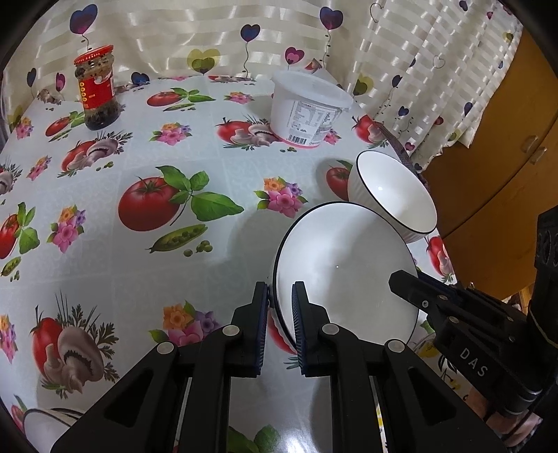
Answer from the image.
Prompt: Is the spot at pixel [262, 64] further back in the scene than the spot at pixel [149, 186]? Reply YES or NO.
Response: YES

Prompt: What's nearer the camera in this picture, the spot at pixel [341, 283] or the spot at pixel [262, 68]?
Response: The spot at pixel [341, 283]

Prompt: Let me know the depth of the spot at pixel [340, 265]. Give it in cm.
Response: Roughly 18 cm

